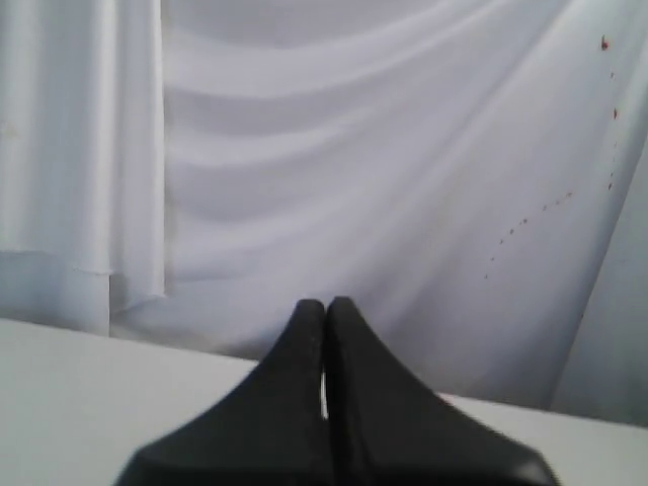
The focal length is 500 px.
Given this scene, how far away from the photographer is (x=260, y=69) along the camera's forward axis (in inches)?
29.53

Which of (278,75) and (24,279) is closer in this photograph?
(278,75)

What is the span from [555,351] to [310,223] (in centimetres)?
49.9

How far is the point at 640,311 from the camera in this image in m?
0.811

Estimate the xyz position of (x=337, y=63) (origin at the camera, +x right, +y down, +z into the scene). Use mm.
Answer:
(23, -236, 749)

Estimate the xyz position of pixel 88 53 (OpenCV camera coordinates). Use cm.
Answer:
(-32.7, -23.4, 70.5)

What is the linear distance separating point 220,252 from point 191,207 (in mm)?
89

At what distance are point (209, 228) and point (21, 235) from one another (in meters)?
0.291

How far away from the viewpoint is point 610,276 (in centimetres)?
84.4

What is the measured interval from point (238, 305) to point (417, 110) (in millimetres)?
438

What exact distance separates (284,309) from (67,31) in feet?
1.751

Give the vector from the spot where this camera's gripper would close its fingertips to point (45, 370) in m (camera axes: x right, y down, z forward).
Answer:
(-0.343, 0.152, 0.501)

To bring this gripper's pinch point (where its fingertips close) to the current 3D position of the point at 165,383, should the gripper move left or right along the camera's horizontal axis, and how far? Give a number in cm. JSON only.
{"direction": "left", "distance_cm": 20.0}

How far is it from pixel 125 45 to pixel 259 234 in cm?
34.5

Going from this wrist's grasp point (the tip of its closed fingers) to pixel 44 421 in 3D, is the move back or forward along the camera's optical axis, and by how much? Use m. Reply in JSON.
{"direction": "forward", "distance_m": 0.405}

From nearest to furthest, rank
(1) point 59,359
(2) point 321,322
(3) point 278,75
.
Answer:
(2) point 321,322, (1) point 59,359, (3) point 278,75

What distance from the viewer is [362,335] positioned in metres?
0.097

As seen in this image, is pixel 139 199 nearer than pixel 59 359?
No

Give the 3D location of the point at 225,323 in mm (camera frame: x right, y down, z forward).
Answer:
(-167, 178, 862)

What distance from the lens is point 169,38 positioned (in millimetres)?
738

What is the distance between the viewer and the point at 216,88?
754mm

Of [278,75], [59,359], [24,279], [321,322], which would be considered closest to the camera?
[321,322]

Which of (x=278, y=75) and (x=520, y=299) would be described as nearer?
(x=278, y=75)

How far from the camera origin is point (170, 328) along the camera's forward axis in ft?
2.833

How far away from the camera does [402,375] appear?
0.272 feet

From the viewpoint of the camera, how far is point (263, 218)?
0.818 meters

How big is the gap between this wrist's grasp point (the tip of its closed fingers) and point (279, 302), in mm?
748
